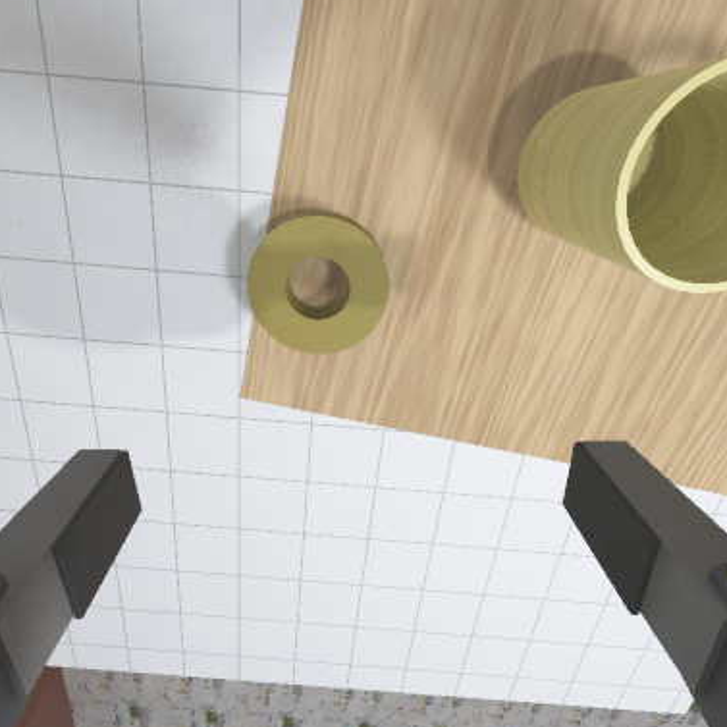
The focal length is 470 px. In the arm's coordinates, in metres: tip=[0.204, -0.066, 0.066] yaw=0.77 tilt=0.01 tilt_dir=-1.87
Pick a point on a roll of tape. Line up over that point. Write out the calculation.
Roll of tape: at (307, 319)
Going straight down, the gripper lands at: (347, 283)
Error right in the picture ≈ -0.020 m
Error up in the picture ≈ -0.012 m
Picture right, in the arm's axes = (cos(yaw), sin(yaw)) = (cos(0.77), sin(0.77)) = (0.718, 0.696)
Picture up, in the arm's axes = (-sin(yaw), cos(yaw)) = (-0.696, 0.718)
Move = error right × picture right + error up × picture up = -0.020 × (0.718, 0.696) + (-0.012) × (-0.696, 0.718) = (-0.006, -0.023) m
New position = tip + move = (0.204, -0.066) + (-0.006, -0.023) = (0.198, -0.089) m
Distance to move = √((-0.006)² + (-0.023)²) = 0.024 m
Lined up before the move (within 0.02 m)? 0.024 ≥ 0.02, so no
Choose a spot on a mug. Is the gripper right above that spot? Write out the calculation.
Mug: at (702, 166)
Going straight down, the gripper lands at: (347, 283)
Error right in the picture ≈ 0.148 m
Error up in the picture ≈ 0.055 m
Picture right, in the arm's axes = (cos(yaw), sin(yaw)) = (cos(0.77), sin(0.77)) = (0.718, 0.696)
Picture up, in the arm's axes = (-sin(yaw), cos(yaw)) = (-0.696, 0.718)
Move = error right × picture right + error up × picture up = 0.148 × (0.718, 0.696) + 0.055 × (-0.696, 0.718) = (0.068, 0.142) m
New position = tip + move = (0.204, -0.066) + (0.068, 0.142) = (0.272, 0.076) m
Distance to move = √(0.068² + 0.142²) = 0.157 m
Lined up (within 0.02 m)? 0.157 ≥ 0.02, so no
